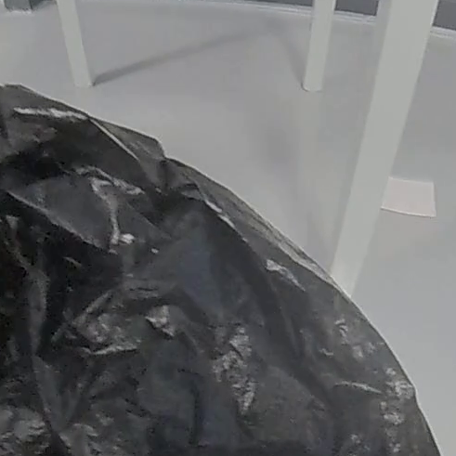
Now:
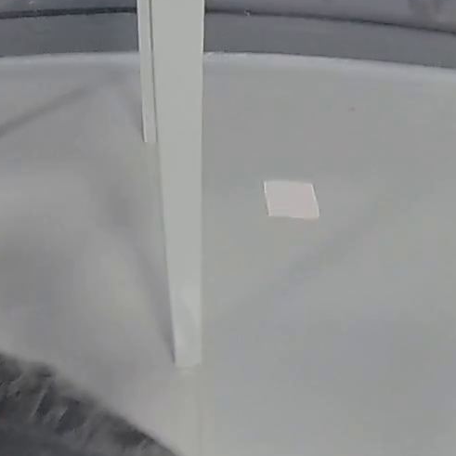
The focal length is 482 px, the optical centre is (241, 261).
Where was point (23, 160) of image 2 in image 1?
[179, 89]
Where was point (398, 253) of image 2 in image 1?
out of view
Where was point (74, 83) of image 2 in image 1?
[233, 27]
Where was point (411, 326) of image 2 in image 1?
out of view
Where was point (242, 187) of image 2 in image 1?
[400, 146]
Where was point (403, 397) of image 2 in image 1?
out of view
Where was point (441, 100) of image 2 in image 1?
out of view
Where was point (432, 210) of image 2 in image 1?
out of view
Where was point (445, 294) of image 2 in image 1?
out of view
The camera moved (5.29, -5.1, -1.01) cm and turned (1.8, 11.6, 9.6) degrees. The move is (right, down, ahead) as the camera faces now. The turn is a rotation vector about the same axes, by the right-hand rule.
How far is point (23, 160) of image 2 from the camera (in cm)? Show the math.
Match in image 1: (179, 89)
Lens distortion: too large to triangulate
Depth ≈ 64.2 cm
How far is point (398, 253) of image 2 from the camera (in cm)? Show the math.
Match in image 1: out of view, so can't triangulate
Depth ≈ 56.3 cm
